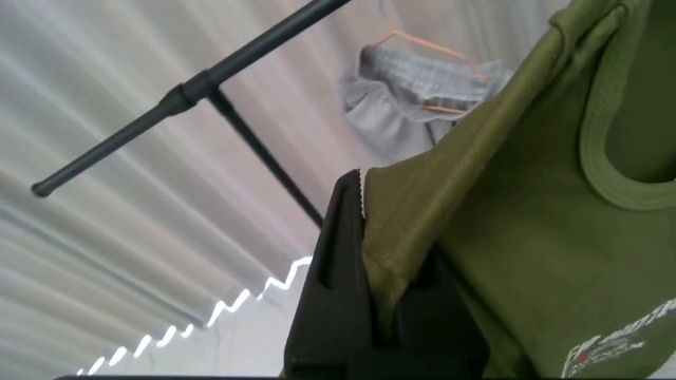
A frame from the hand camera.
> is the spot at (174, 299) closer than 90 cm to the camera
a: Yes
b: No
b: No
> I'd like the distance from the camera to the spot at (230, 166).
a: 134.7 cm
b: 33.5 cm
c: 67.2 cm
a: 134.7 cm
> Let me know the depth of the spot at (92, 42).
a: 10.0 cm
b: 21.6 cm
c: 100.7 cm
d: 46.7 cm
c: 100.7 cm
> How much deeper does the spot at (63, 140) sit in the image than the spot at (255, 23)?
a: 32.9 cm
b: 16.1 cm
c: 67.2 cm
b: 16.1 cm
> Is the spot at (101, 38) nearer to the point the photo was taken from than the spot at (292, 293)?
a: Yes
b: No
a: Yes
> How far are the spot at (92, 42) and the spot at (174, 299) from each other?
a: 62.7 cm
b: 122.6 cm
b: 122.6 cm
